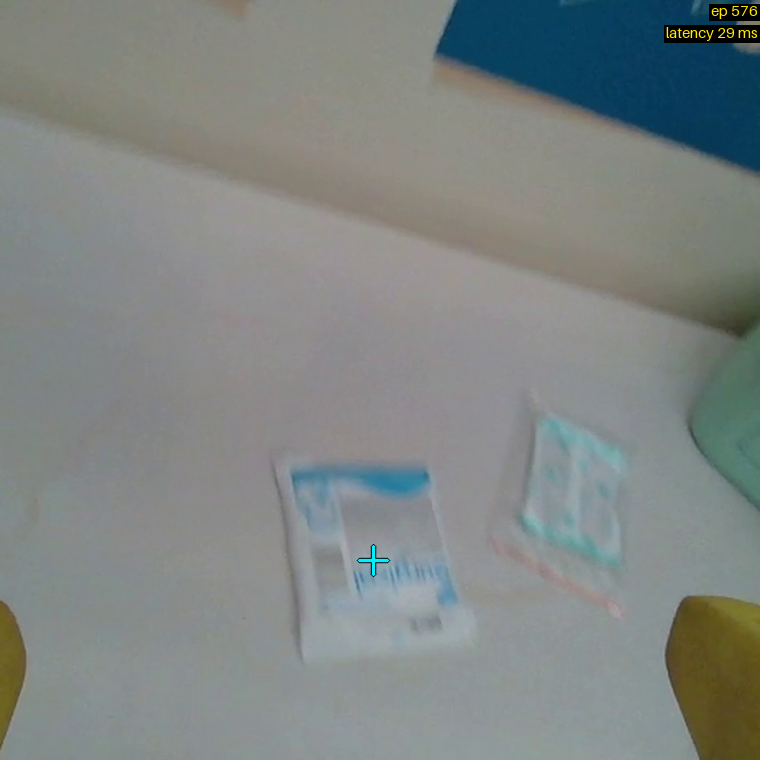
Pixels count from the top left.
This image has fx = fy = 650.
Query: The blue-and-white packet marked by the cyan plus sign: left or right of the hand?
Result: right
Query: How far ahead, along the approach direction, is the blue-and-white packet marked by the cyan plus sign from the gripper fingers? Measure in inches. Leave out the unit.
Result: 8.2
